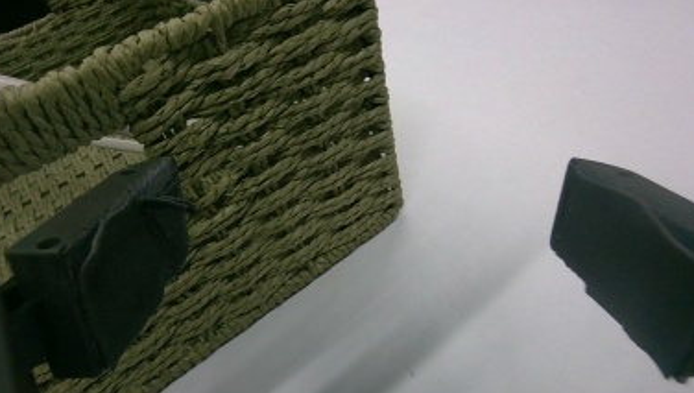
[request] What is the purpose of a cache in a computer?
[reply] A cache stores frequently used data so that it can be accessed more quickly.
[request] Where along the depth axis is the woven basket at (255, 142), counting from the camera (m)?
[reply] 0.132m
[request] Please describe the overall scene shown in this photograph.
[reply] An olive-green woven basket stands on a plain white surface, occupying the left side of the view. Two dark gripper fingers are visible, one at the left in front of the basket and one at the right above the bare surface.
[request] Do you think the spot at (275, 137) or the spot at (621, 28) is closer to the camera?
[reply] the spot at (275, 137)
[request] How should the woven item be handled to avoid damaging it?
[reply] Gently, without crushing the weave.
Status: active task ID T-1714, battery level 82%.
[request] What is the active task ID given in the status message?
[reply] T-1714
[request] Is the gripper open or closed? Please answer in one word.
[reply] Open
